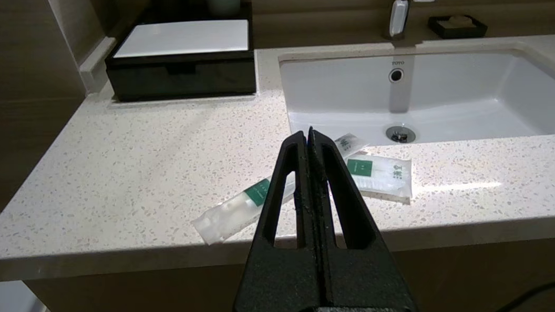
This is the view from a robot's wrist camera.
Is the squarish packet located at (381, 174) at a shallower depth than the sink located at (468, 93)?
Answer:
Yes
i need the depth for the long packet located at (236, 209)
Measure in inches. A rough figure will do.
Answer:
14
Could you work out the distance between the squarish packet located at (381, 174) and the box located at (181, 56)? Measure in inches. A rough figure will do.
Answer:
13
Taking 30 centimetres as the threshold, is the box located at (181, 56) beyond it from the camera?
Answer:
Yes
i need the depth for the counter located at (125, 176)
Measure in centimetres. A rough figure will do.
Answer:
40
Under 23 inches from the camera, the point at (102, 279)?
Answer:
Yes
